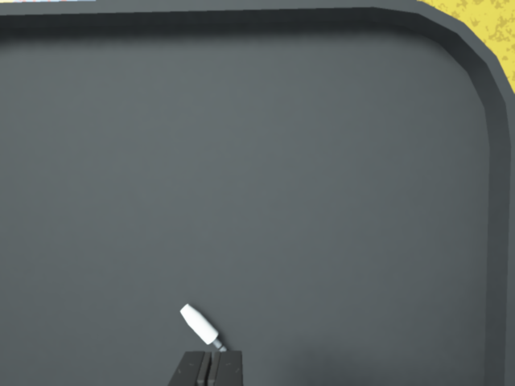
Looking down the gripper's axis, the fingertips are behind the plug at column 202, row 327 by 6 centimetres.
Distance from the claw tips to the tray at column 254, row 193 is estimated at 9 centimetres.
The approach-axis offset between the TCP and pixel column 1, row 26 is 6 centimetres.
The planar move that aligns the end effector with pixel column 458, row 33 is 10 centimetres to the right and 12 centimetres up.
